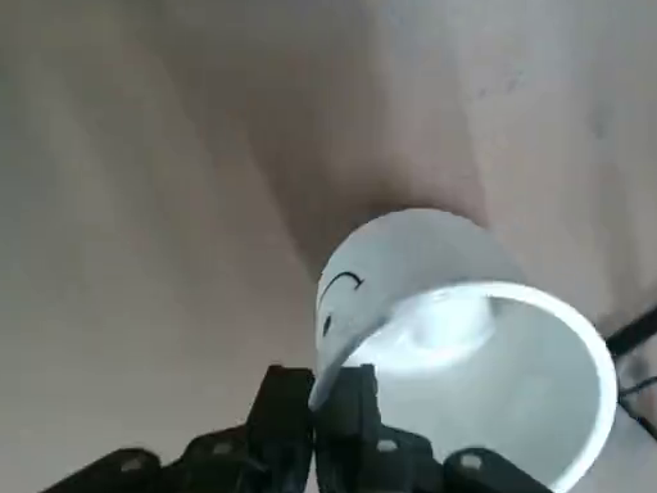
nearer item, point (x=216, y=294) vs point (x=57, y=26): Point (x=57, y=26).
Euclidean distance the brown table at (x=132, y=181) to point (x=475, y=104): 6 inches.
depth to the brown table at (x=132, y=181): 9 inches.
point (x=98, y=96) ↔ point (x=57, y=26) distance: 1 inch.
